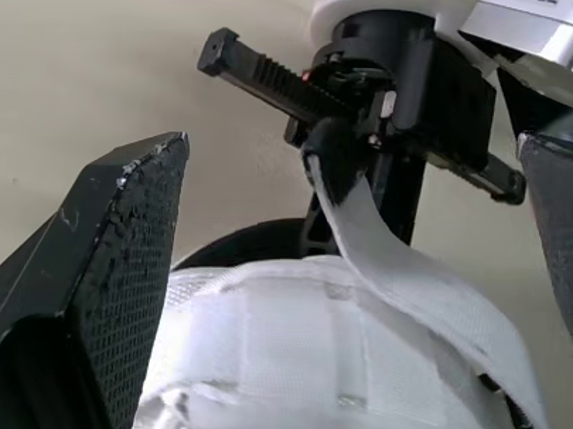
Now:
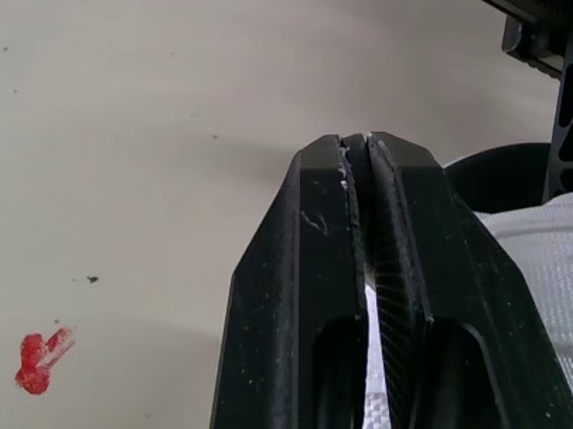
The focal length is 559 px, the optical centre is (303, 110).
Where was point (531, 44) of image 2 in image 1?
[305, 137]
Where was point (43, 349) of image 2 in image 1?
out of view
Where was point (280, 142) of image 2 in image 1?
hidden
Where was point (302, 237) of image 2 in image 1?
on the gripper
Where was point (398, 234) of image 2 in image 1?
on the gripper
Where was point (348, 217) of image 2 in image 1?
on the gripper
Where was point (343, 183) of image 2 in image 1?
on the gripper
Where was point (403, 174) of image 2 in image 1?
on the gripper
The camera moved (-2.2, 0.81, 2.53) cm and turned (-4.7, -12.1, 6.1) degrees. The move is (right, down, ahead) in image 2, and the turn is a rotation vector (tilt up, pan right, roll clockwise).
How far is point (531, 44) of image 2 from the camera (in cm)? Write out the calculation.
Same point in image 1: (305, 137)
Lens distortion: small
Without the rotation = (305, 137) rotated by (4.7, 12.1, -6.1) degrees = (425, 84)
Parallax in x = 425 - 531 = -106 px
Pixels from centre = 425 - 303 = 122 px
Depth = (focal length · move right - pixels from centre · move ahead) / parallax = (559 · (-2.2) - 122 · 2.53) / (-106) = (-1229.8 - 308.66) / (-106) = -1538.46 / (-106) = 14.5 cm
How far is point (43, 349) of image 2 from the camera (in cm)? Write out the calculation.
Same point in image 1: out of view, so can't triangulate
Depth by eye ≈ 11.5 cm
